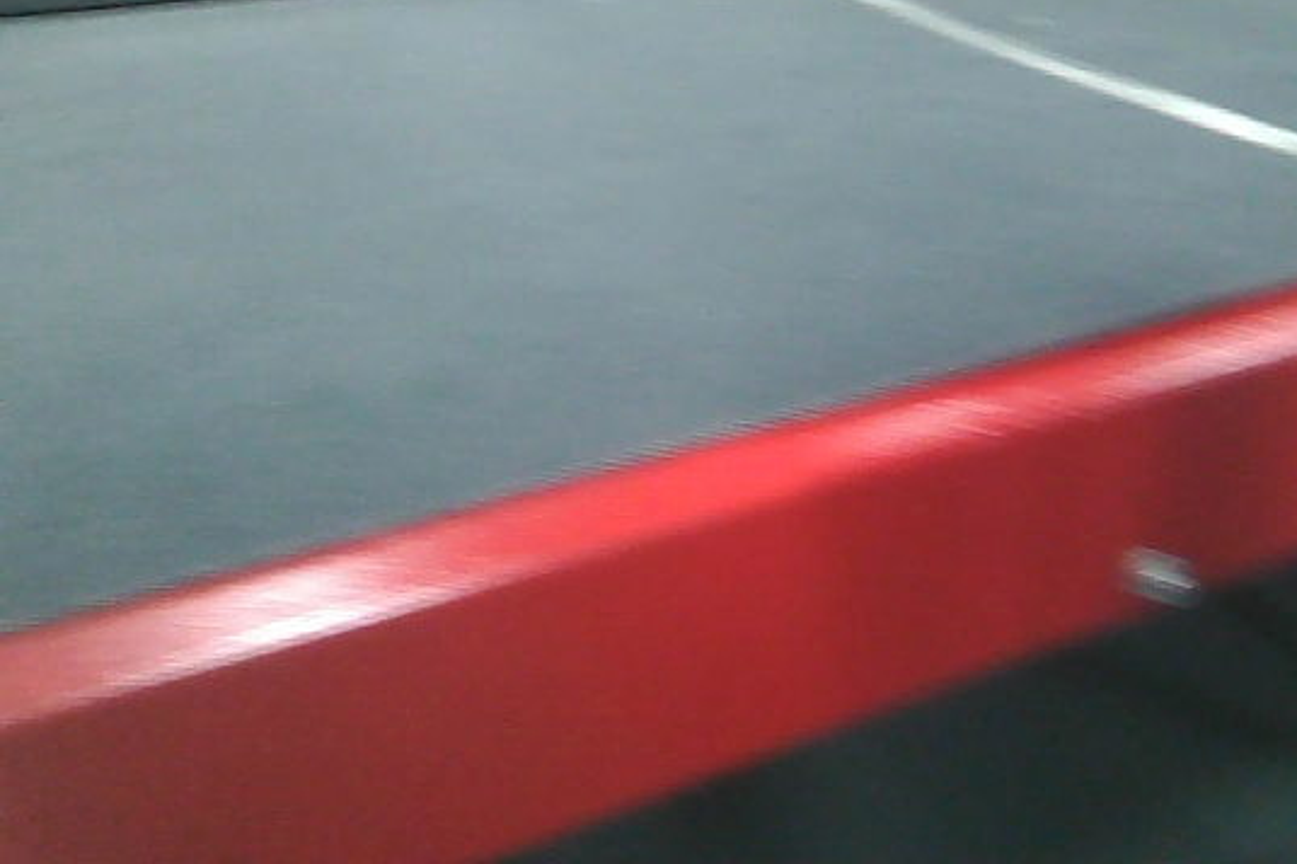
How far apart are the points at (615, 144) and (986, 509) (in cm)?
36.4
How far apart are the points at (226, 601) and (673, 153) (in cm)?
37.9
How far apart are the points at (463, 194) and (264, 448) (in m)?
0.236
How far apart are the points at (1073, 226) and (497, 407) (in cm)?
26.6
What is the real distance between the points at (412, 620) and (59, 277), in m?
0.308
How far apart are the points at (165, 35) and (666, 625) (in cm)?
84.8
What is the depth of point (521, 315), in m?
0.451
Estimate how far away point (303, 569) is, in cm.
31.0
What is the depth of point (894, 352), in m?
0.412
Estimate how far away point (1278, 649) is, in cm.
138.4
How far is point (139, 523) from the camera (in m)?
0.333
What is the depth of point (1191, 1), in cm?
95.9
